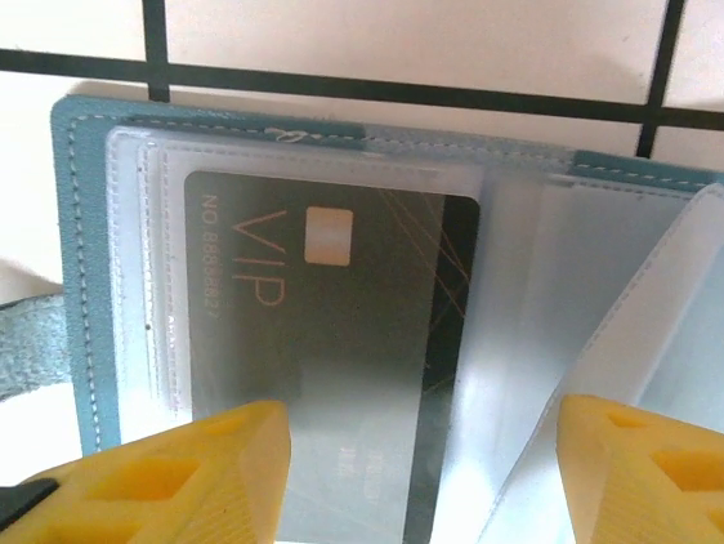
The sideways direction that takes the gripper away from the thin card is right.
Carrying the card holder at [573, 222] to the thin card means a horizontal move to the left in the frame.
